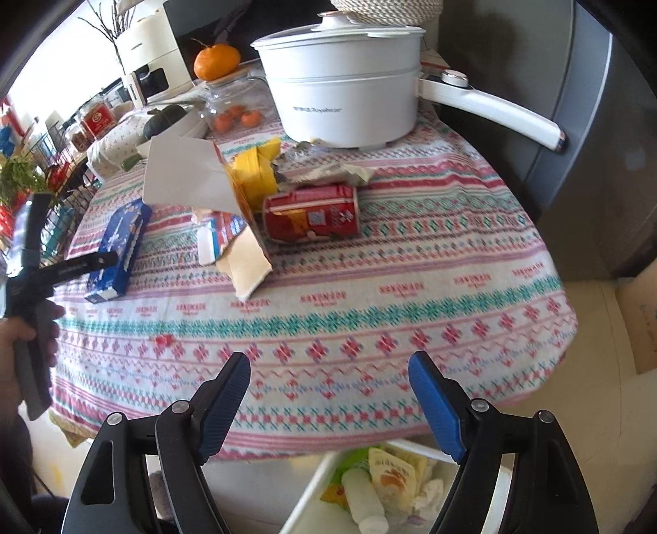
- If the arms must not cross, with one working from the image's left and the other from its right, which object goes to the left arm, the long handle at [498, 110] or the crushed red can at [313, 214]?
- The crushed red can
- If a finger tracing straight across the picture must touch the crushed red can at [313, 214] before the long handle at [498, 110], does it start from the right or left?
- Left
